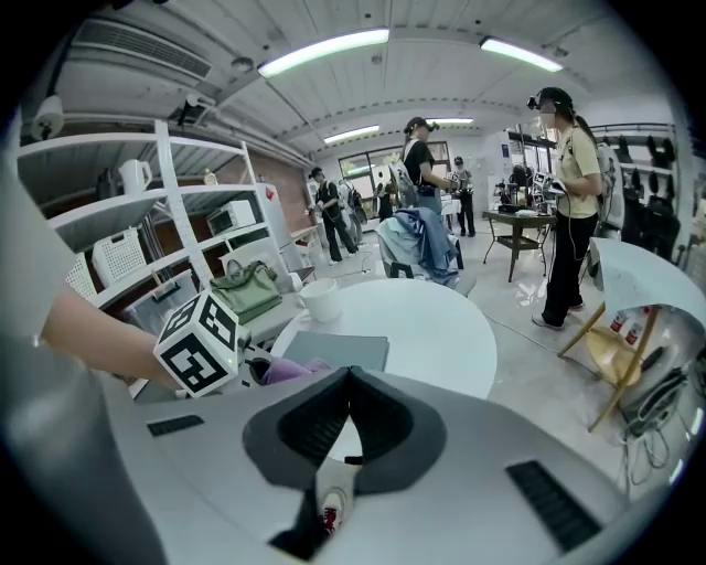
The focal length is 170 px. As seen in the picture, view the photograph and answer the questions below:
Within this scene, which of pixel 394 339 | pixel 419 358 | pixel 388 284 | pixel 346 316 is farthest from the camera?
pixel 388 284

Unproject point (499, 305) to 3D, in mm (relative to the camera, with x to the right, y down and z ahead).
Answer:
(1265, 157, 1167)

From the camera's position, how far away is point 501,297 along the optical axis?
1.232 meters

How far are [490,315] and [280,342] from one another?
4.859 ft

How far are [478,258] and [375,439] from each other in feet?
8.551

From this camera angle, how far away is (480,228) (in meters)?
3.118

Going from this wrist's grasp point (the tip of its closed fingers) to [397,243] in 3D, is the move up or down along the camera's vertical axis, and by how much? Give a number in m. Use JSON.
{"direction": "up", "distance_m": 0.322}

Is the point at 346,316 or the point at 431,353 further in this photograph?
the point at 346,316

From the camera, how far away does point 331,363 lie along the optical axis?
0.291 m

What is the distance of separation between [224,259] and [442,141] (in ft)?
19.676

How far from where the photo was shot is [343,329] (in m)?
0.392

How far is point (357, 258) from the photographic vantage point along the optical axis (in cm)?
304.0

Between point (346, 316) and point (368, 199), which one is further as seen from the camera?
point (368, 199)

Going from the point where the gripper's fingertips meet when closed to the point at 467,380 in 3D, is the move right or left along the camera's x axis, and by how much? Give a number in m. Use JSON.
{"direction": "right", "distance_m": 0.180}

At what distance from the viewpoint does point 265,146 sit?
88.15 inches

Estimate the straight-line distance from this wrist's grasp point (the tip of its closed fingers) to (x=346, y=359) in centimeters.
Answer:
20.1

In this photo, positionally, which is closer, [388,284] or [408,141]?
[388,284]

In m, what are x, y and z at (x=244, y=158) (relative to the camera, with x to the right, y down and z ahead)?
(-1.142, -1.357, 1.315)

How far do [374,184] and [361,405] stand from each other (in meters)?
5.431

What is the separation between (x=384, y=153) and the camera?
395.6 cm

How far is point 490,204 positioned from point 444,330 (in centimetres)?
606.2

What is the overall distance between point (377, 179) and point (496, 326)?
4868 millimetres

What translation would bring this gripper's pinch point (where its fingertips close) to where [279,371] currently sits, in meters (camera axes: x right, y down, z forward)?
(-0.087, 0.055, 0.085)

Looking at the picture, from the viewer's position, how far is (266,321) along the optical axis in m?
0.952

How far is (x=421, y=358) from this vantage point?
0.879 ft

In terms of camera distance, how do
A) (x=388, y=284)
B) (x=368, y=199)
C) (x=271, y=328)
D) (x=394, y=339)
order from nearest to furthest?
(x=394, y=339), (x=388, y=284), (x=271, y=328), (x=368, y=199)

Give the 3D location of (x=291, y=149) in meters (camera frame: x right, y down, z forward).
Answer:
(-1.306, -2.950, 2.865)
